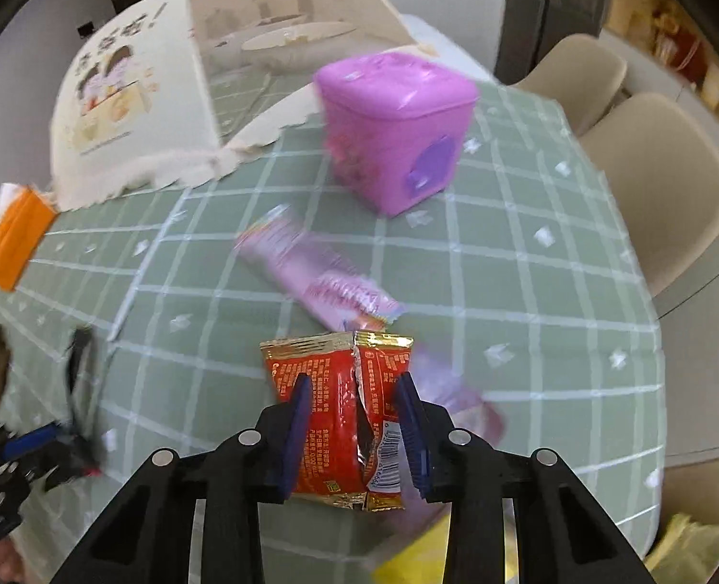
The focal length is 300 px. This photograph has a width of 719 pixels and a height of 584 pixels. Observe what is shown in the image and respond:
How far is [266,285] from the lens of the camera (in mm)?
179

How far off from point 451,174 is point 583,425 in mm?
191

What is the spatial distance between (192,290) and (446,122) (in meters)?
0.19

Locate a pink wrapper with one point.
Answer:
[314, 274]

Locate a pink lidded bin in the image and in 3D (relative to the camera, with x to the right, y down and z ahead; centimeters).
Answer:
[396, 130], at (1.8, -8.0, 13.1)

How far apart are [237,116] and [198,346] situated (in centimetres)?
26.5

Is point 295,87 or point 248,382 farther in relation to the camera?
point 295,87

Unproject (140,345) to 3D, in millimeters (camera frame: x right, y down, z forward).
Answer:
(-154, 35, 164)

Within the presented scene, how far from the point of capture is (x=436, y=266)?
17.9cm

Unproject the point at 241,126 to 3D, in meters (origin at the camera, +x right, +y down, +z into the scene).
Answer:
(-0.122, -0.177, 0.261)

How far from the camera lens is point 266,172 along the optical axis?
23.0cm

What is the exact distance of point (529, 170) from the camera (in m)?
0.22

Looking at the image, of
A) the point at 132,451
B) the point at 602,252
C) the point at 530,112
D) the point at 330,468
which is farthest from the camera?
the point at 530,112

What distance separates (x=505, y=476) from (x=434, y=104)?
0.513 ft

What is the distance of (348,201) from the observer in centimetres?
20.7

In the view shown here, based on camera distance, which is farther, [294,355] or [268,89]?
[268,89]

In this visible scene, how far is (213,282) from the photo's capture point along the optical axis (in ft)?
0.60

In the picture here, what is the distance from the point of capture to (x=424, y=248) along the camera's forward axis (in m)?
0.19

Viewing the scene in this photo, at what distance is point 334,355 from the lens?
0.13 m
